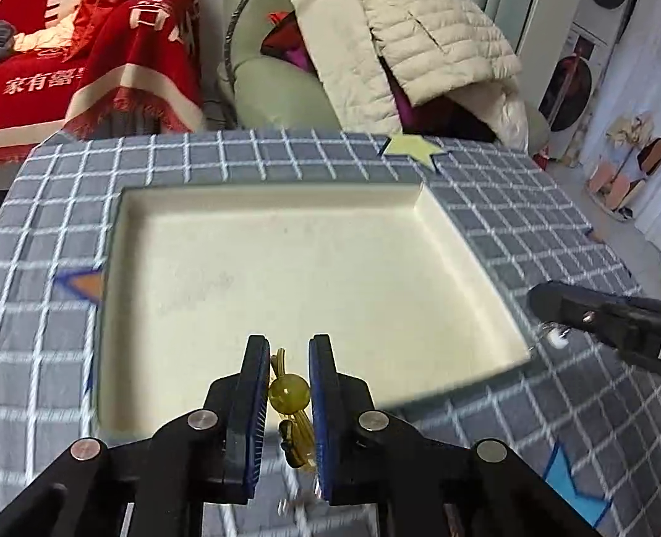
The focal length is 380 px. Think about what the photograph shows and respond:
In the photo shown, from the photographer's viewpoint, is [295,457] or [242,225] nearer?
[295,457]

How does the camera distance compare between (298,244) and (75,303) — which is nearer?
(75,303)

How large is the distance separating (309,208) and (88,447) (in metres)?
0.310

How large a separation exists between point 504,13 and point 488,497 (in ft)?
4.890

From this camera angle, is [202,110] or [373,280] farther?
[202,110]

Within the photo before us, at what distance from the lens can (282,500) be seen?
0.609 ft

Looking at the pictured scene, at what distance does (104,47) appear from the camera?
2.059ft

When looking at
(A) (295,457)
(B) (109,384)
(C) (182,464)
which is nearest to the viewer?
(C) (182,464)

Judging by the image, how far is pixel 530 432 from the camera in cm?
24.4

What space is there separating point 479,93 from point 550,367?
676 mm

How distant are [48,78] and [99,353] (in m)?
0.915

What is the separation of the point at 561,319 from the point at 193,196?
28.7 centimetres

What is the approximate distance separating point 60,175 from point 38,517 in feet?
1.268

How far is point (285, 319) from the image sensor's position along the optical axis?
26.8 centimetres

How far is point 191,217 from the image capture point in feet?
1.033

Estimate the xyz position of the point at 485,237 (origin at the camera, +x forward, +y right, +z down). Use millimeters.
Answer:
(394, 171, -32)

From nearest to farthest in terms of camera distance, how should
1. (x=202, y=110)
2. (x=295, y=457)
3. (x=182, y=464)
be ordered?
(x=182, y=464)
(x=295, y=457)
(x=202, y=110)

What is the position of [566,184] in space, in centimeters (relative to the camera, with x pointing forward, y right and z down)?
(196.3, 145.2, -48.2)

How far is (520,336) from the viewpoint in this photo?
0.270 meters

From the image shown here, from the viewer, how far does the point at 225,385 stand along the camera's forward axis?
0.295 feet

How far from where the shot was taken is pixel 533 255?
1.293 ft

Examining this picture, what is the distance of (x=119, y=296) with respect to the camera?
0.231 meters

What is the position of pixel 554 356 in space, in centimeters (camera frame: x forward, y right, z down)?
(30.0, 20.6, 8.1)
